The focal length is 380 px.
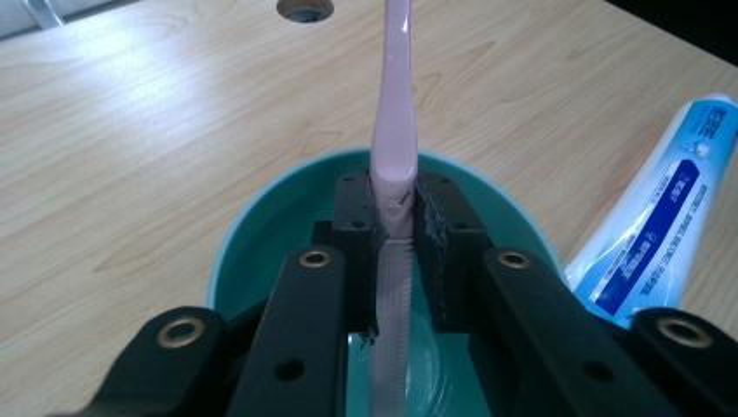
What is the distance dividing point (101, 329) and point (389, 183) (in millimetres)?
164

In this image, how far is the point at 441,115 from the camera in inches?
10.47

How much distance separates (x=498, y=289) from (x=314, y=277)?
3.4 centimetres

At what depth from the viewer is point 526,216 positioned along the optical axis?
0.104 metres

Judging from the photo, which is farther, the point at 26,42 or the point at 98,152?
the point at 26,42

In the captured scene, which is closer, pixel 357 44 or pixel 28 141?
pixel 28 141

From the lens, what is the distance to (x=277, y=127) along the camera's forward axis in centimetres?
24.8

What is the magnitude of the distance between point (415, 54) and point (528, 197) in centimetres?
14.7

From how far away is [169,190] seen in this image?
0.709 feet

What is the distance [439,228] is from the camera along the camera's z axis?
8.3 centimetres

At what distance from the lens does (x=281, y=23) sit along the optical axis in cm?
30.7

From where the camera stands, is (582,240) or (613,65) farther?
(613,65)

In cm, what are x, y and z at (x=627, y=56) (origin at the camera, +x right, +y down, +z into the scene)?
(22.3, -13.2, 32.3)

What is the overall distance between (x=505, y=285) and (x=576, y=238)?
181 millimetres

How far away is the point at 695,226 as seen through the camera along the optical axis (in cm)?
20.1

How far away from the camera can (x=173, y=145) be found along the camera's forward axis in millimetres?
233

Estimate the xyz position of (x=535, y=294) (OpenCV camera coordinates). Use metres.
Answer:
(0.029, 0.015, 0.066)
